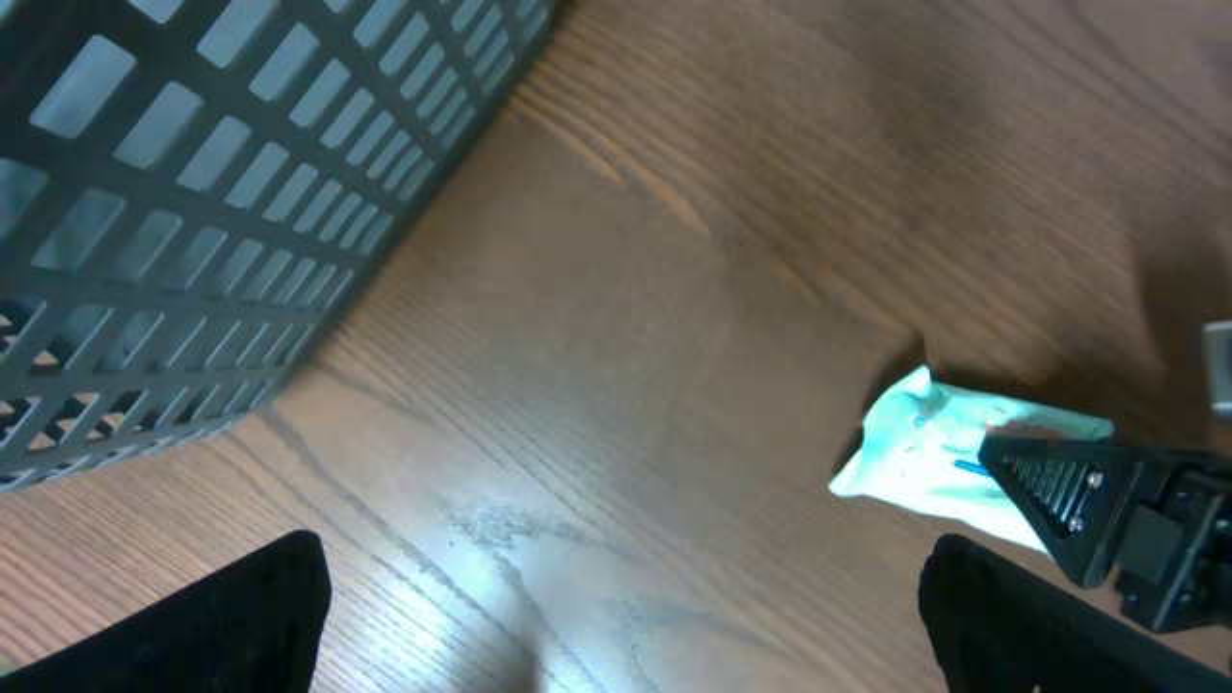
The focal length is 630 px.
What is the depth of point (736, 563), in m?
0.362
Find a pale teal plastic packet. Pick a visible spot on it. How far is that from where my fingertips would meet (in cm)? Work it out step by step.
Where the fingertips would meet: pixel (613, 569), depth: about 9.5 cm
Pale teal plastic packet: pixel (913, 468), depth: about 34.0 cm
Forward = object depth - fingertip depth = 34.0 - 9.5 = 24.5 cm
Right of the fingertips: about 16.1 cm
Down from the fingertips: about 3.2 cm
Distance = sqrt(forward^2 + right^2 + down^2) = sqrt(24.5^2 + 16.1^2 + 3.2^2) = 29.5 cm
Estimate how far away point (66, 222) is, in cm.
16.3
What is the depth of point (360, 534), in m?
0.374
